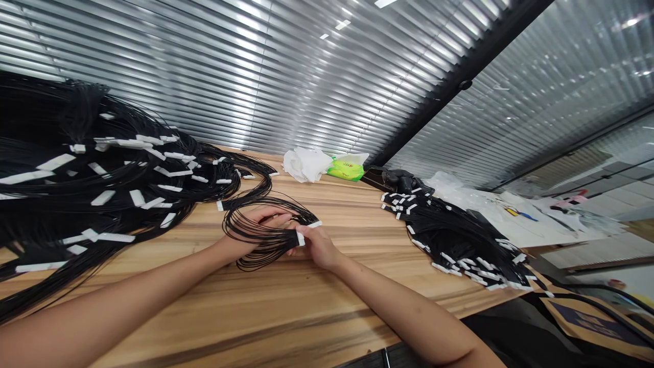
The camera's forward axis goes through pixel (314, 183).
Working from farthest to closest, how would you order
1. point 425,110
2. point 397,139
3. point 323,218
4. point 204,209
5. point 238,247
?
point 397,139, point 425,110, point 323,218, point 204,209, point 238,247

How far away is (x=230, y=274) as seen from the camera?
0.234 m

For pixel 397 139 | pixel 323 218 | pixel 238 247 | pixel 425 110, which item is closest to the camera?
pixel 238 247

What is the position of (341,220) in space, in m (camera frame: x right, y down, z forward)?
(0.069, 0.125, 0.408)

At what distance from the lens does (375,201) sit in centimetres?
53.6

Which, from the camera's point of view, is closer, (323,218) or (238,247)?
(238,247)

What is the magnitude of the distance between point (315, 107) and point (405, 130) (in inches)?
238.91

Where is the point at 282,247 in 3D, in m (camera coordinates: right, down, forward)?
(-0.043, 0.116, 0.219)

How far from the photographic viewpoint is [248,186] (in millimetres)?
394

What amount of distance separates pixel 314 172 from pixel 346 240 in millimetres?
257

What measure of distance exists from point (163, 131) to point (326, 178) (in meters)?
0.421

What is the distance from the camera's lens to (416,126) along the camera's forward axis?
581 millimetres

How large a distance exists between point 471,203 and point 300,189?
83.0cm

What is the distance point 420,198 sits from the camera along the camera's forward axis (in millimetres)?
534

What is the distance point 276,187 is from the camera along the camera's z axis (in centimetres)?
42.3

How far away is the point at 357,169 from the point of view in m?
0.587

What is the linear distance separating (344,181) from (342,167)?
68 millimetres

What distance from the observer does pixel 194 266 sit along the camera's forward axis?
7.51 inches

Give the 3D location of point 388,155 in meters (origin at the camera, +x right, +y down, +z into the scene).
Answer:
(0.320, -0.158, 0.699)

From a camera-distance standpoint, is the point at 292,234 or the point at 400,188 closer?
the point at 292,234

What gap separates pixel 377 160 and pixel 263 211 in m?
0.635

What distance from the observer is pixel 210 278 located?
0.223 metres

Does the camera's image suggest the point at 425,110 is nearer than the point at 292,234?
No
